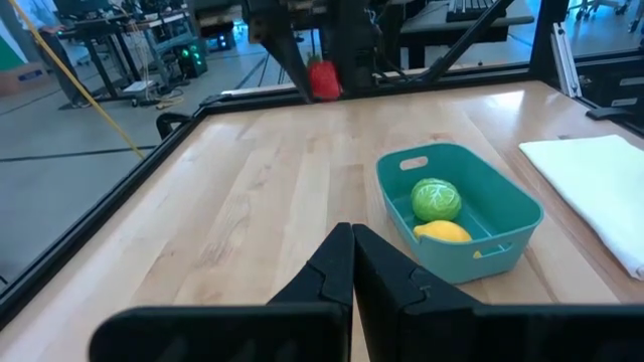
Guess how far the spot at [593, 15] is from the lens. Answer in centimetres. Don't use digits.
four hundred eight centimetres
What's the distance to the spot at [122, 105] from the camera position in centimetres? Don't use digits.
four hundred centimetres
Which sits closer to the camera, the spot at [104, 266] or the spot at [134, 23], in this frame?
the spot at [104, 266]
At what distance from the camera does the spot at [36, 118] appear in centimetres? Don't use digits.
four hundred fifteen centimetres
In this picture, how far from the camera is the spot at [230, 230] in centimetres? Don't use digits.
thirty-nine centimetres
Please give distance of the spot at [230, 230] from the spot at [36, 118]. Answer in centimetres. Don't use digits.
five hundred twenty-eight centimetres
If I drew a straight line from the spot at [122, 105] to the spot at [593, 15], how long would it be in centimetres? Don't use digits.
six hundred two centimetres
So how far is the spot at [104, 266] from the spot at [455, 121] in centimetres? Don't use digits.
fifty-five centimetres
